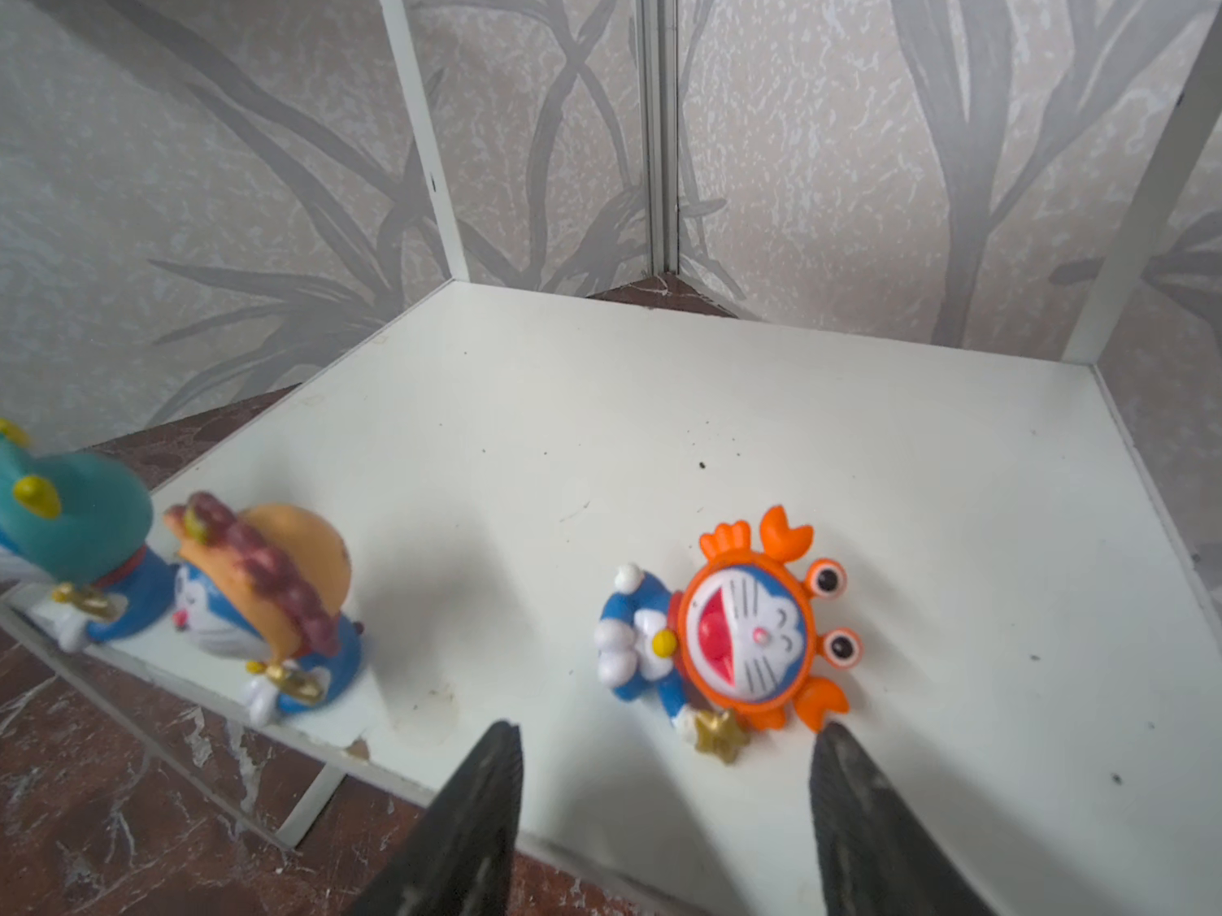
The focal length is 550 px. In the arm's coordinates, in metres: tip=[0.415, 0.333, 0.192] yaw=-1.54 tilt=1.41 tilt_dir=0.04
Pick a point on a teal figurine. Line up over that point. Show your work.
Teal figurine: at (59, 540)
Where the gripper would land: (656, 797)
Gap right in the picture ≈ -0.124 m
Gap up in the picture ≈ 0.034 m
Picture right, in the arm's axes = (cos(yaw), sin(yaw)) = (cos(-1.54), sin(-1.54)) = (0.031, -1.000)
Picture up, in the arm's axes = (-sin(yaw), cos(yaw)) = (1.000, 0.031)
Move = gap right · picture right + gap up · picture up = -0.124 · (0.031, -1.000) + 0.034 · (1.000, 0.031) = (0.030, 0.125) m
Goal = tip + move = (0.415, 0.333) + (0.030, 0.125) = (0.445, 0.458) m
Distance to move = √(0.030² + 0.125²) = 0.129 m
Lined up already (within 0.02 m)? 0.129 ≥ 0.02, so no
